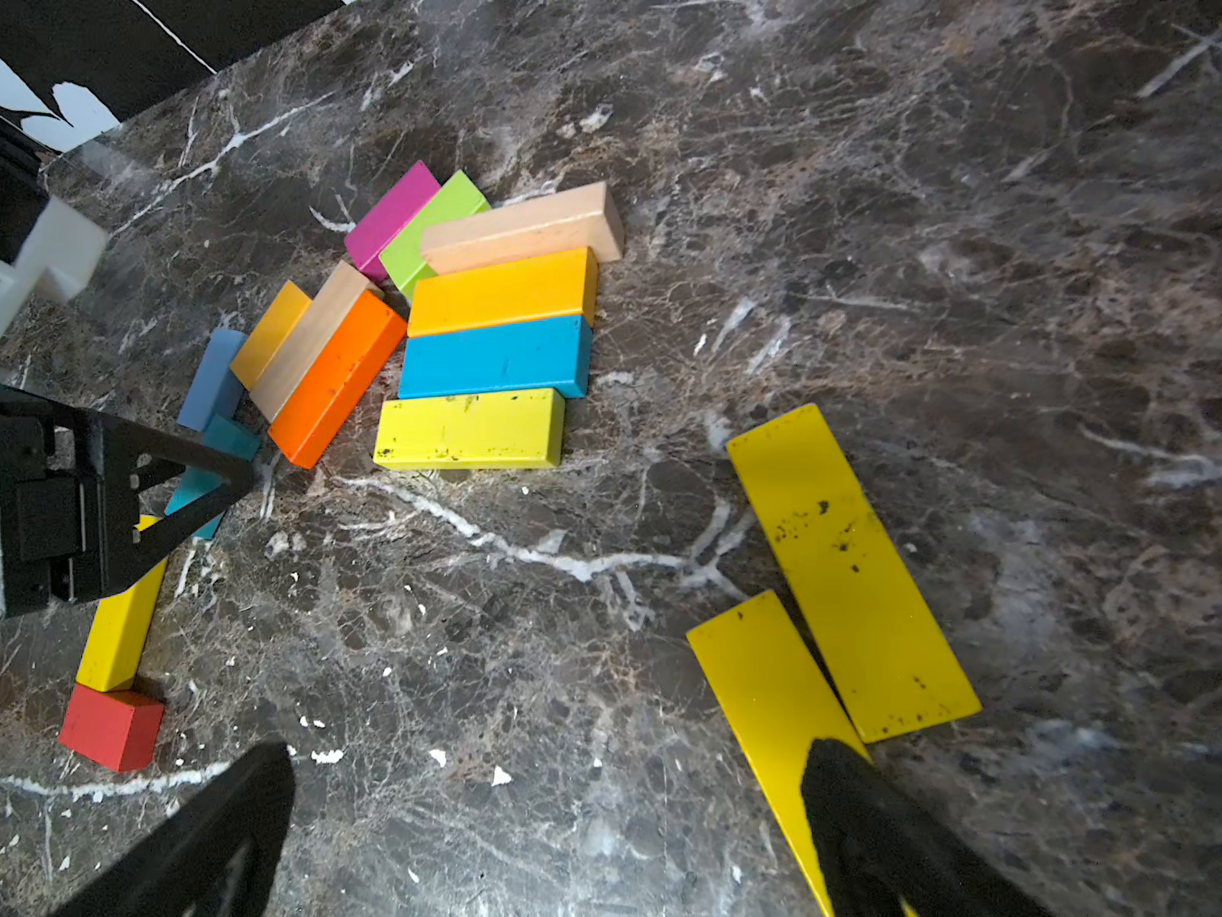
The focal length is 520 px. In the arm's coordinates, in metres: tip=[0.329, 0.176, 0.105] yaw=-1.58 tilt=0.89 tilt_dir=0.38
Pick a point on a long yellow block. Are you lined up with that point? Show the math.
Long yellow block: at (897, 673)
Going straight down, the gripper lands at: (659, 720)
Error right in the image ≈ 0.069 m
Error up in the image ≈ 0.016 m
Image right, in the arm's axes = (cos(yaw), sin(yaw)) = (cos(-1.58), sin(-1.58)) = (-0.009, -1.000)
Image up, in the arm's axes = (-sin(yaw), cos(yaw)) = (1.000, -0.009)
Move = error right * image right + error up * image up = 0.069 * (-0.009, -1.000) + 0.016 * (1.000, -0.009) = (0.015, -0.069) m
Goal = tip + move = (0.329, 0.176) + (0.015, -0.069) = (0.344, 0.107) m
Length of the move = sqrt(0.015^2 + (-0.069)^2) = 0.071 m
Lined up (within 0.02 m)? 0.071 >= 0.02, so no
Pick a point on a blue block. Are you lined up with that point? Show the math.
Blue block: at (530, 354)
Going straight down, the gripper lands at: (659, 720)
Error right in the image ≈ -0.041 m
Error up in the image ≈ 0.131 m
Image right, in the arm's axes = (cos(yaw), sin(yaw)) = (cos(-1.58), sin(-1.58)) = (-0.009, -1.000)
Image up, in the arm's axes = (-sin(yaw), cos(yaw)) = (1.000, -0.009)
Move = error right * image right + error up * image up = -0.041 * (-0.009, -1.000) + 0.131 * (1.000, -0.009) = (0.131, 0.040) m
Goal = tip + move = (0.329, 0.176) + (0.131, 0.040) = (0.460, 0.216) m
Length of the move = sqrt(0.131^2 + 0.040^2) = 0.137 m
Lined up (within 0.02 m)? 0.137 >= 0.02, so no
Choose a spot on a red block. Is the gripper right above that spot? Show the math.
Red block: at (113, 724)
Going straight down, the gripper lands at: (659, 720)
Error right in the image ≈ -0.279 m
Error up in the image ≈ -0.014 m
Image right, in the arm's axes = (cos(yaw), sin(yaw)) = (cos(-1.58), sin(-1.58)) = (-0.009, -1.000)
Image up, in the arm's axes = (-sin(yaw), cos(yaw)) = (1.000, -0.009)
Move = error right * image right + error up * image up = -0.279 * (-0.009, -1.000) + (-0.014) * (1.000, -0.009) = (-0.011, 0.279) m
Goal = tip + move = (0.329, 0.176) + (-0.011, 0.279) = (0.318, 0.455) m
Length of the move = sqrt((-0.011)^2 + 0.279^2) = 0.279 m
Lined up (within 0.02 m)? 0.279 >= 0.02, so no
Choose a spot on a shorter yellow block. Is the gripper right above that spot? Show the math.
Shorter yellow block: at (499, 428)
Going straight down, the gripper lands at: (659, 720)
Error right in the image ≈ -0.056 m
Error up in the image ≈ 0.102 m
Image right, in the arm's axes = (cos(yaw), sin(yaw)) = (cos(-1.58), sin(-1.58)) = (-0.009, -1.000)
Image up, in the arm's axes = (-sin(yaw), cos(yaw)) = (1.000, -0.009)
Move = error right * image right + error up * image up = -0.056 * (-0.009, -1.000) + 0.102 * (1.000, -0.009) = (0.103, 0.055) m
Goal = tip + move = (0.329, 0.176) + (0.103, 0.055) = (0.432, 0.231) m
Length of the move = sqrt(0.103^2 + 0.055^2) = 0.117 m
Lined up (within 0.02 m)? 0.117 >= 0.02, so no
